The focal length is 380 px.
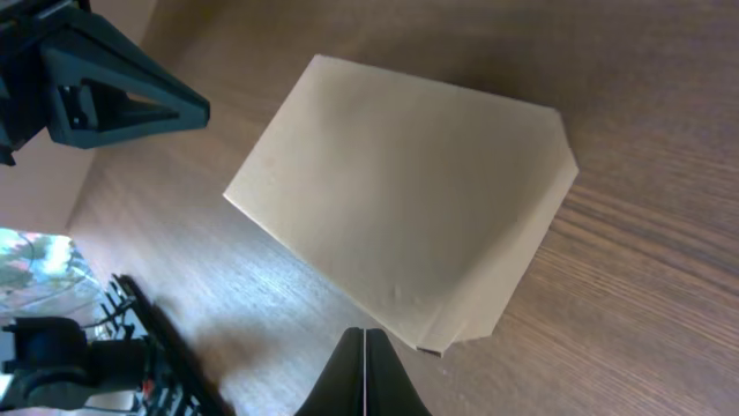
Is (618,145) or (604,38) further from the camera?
(604,38)

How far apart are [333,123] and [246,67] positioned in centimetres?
35.3

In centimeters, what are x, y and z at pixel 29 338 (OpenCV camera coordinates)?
(-34.5, 13.5, 38.1)

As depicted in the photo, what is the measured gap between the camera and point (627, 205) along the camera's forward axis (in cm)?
24.3

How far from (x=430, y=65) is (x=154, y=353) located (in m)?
0.475

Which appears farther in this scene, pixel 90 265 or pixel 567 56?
pixel 90 265

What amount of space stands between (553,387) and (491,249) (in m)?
0.127

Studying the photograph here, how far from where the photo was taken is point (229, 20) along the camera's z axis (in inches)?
24.27

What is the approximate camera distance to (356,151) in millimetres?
249

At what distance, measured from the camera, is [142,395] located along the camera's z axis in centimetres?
46.4

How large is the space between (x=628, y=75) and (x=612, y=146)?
2.06 inches

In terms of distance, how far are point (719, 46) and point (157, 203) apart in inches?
27.22

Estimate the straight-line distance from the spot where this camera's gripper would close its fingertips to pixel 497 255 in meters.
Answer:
0.117

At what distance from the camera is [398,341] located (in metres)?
0.314

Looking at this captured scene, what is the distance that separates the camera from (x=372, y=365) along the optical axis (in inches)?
2.84

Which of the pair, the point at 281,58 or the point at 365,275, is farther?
the point at 281,58

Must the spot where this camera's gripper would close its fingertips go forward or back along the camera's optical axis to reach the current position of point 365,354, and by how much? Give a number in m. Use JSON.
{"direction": "back", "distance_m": 0.018}

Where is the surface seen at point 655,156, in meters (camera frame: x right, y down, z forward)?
(0.187, -0.032, 0.240)

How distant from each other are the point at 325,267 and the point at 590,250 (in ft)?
0.580

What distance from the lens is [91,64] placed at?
0.194m

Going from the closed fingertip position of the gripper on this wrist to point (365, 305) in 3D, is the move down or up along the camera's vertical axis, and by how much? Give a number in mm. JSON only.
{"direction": "down", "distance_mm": 22}

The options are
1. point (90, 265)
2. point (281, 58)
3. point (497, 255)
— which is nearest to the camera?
point (497, 255)

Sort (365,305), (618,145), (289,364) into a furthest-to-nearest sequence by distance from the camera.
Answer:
(289,364) → (618,145) → (365,305)

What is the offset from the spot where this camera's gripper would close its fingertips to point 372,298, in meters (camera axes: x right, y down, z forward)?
(0.004, 0.018, 0.121)

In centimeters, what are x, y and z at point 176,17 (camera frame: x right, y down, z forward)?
(-38.7, -38.4, 75.6)

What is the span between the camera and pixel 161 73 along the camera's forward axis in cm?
21.9

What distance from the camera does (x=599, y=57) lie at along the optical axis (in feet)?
0.895
